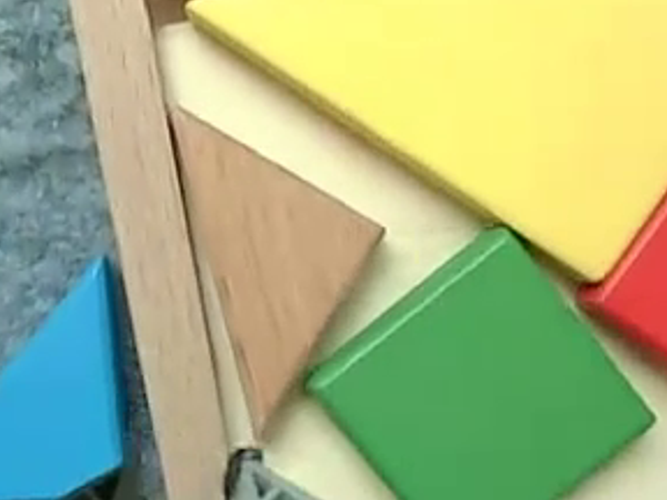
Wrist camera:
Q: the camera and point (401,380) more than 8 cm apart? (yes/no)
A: Yes
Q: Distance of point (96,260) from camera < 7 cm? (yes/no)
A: No
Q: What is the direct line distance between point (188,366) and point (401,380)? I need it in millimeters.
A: Somewhere around 30 mm.
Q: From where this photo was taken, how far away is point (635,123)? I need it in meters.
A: 0.150 m from the camera.
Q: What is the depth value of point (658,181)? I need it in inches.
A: Depth: 5.9 in.
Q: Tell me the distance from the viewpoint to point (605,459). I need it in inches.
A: That's 5.9 in.
